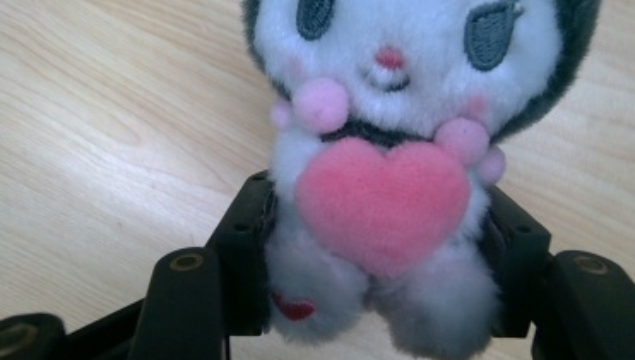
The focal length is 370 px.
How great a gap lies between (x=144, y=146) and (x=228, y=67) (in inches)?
2.13

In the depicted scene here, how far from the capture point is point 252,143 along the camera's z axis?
17.6 cm

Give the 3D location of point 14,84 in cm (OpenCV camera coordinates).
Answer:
(-14.1, -4.4, 17.9)

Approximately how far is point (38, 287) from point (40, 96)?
91 millimetres

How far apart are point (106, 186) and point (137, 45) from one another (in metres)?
0.067

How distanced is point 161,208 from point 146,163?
0.073 ft

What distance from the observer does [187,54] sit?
175 mm

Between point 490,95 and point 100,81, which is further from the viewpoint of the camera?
point 100,81

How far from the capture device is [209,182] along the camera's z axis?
178 mm

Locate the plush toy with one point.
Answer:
[384, 151]

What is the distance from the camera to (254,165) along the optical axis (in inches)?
6.95

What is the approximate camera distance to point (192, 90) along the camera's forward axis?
176 mm

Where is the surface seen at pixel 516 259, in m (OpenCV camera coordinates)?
(0.037, 0.015, 0.067)

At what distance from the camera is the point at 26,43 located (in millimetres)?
178

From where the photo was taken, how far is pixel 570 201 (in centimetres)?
17.2

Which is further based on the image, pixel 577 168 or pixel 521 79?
pixel 577 168

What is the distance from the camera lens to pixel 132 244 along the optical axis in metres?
0.181
